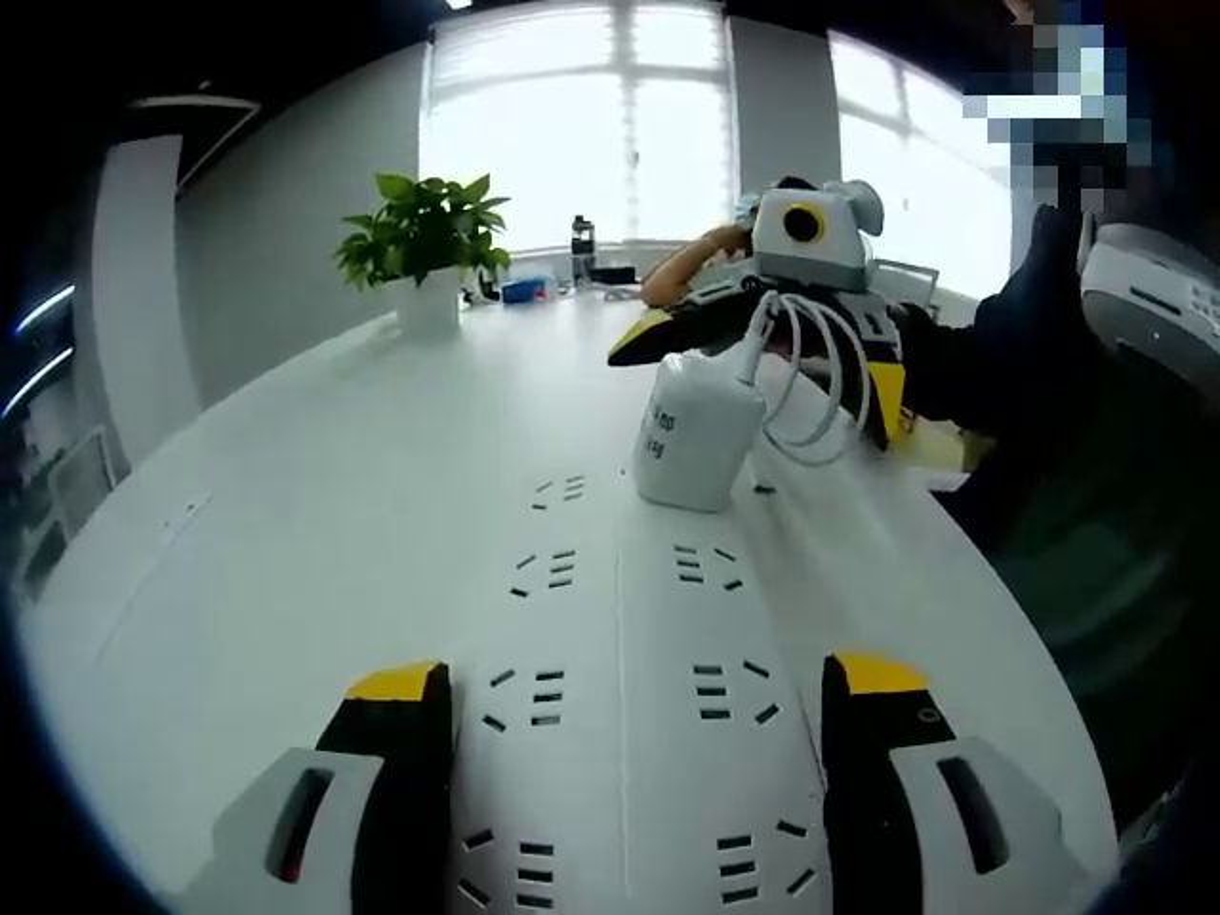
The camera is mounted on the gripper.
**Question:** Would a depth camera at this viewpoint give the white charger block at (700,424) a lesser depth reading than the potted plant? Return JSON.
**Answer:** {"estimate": "yes"}

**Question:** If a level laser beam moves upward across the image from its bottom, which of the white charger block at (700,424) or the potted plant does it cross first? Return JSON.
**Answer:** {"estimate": "the white charger block"}

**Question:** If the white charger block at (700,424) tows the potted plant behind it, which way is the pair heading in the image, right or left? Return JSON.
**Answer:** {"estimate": "right"}

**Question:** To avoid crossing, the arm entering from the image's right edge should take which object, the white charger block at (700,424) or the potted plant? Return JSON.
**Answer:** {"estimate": "the white charger block"}

